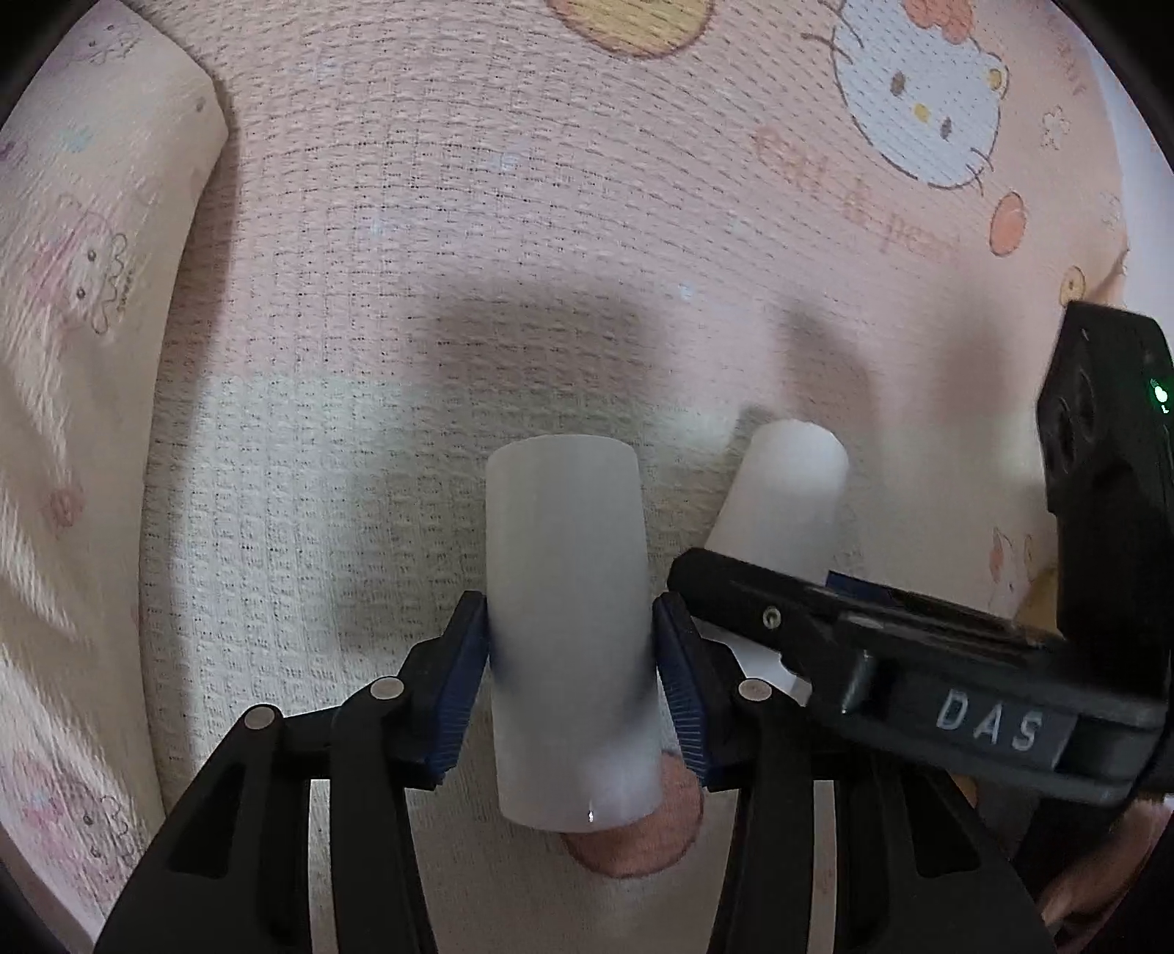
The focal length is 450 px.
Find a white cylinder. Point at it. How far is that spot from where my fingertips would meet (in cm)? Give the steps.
Where the fingertips would meet: pixel (580, 605), depth ≈ 13.1 cm
White cylinder: pixel (577, 717), depth ≈ 9.2 cm
Forward = object depth - fingertip depth = 9.2 - 13.1 = -3.9 cm
Right of the fingertips ≈ -0.1 cm
Down from the fingertips ≈ 1.7 cm
Total distance = √(forward² + right² + down²) = √((-3.9)² + (-0.1)² + 1.7²) = 4.3 cm
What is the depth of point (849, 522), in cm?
19.9
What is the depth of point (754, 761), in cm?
6.1
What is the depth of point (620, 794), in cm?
9.1
